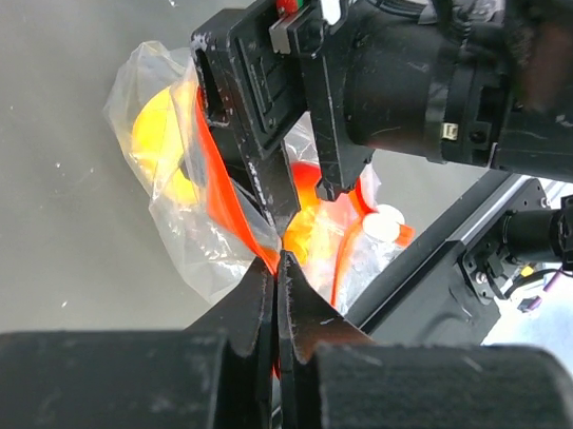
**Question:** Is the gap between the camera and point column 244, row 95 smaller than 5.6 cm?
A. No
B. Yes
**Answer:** A

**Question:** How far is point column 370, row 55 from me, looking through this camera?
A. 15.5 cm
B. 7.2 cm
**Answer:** A

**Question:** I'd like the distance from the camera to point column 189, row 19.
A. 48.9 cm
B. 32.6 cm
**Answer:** B

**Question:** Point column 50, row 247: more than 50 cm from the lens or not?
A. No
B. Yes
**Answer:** A

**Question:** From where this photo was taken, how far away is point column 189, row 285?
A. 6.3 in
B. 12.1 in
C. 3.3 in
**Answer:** B

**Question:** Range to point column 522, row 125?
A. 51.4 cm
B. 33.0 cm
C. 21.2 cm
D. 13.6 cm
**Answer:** D

